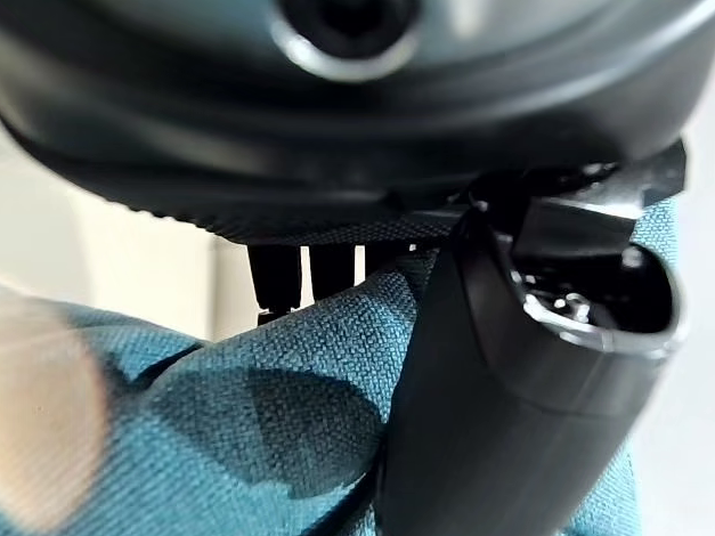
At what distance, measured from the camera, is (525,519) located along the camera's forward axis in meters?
0.073

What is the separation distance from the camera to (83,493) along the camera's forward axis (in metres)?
0.074

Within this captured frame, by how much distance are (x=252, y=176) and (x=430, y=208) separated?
36 millimetres

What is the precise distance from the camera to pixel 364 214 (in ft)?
0.249

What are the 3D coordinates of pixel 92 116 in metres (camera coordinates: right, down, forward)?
(-0.041, -0.024, 0.057)

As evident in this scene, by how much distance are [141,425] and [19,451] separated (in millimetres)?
25

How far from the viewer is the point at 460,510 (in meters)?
0.077

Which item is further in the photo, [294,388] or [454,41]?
[294,388]

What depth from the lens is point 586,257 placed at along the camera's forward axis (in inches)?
2.57

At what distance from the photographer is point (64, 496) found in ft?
0.241

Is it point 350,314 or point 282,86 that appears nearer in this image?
point 282,86

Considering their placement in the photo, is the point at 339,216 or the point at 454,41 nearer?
the point at 454,41

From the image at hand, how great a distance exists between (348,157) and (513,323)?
0.042 meters

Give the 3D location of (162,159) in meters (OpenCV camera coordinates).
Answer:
(-0.034, -0.019, 0.063)

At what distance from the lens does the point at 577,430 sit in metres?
0.063

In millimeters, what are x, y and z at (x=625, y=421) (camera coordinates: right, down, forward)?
(53, 30, 65)

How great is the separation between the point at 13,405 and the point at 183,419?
1.52 inches

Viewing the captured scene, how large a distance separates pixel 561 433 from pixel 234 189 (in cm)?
7.8

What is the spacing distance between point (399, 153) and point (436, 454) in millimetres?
67

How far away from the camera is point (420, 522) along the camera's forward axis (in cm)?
8.3

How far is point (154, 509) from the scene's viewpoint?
74 millimetres
